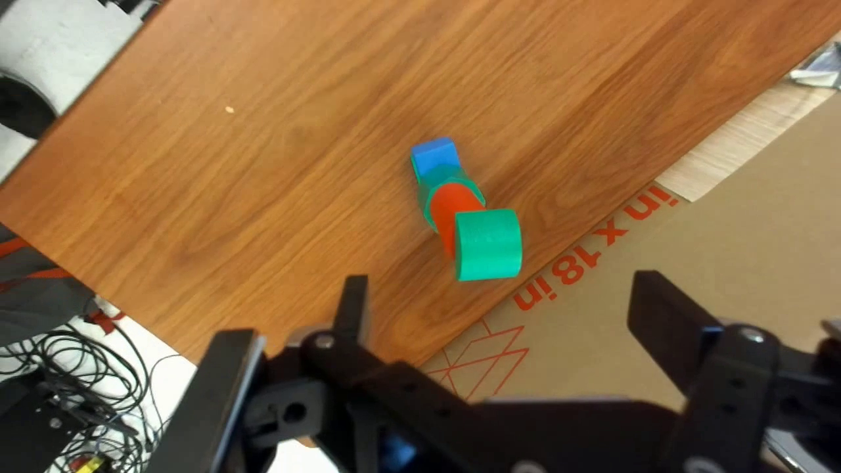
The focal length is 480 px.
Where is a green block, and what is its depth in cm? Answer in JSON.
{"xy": [489, 237], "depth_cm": 22.6}
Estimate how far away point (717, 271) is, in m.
0.325
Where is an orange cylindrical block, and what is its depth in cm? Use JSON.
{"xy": [454, 199], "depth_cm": 26.9}
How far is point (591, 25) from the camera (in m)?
0.353
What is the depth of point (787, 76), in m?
0.381
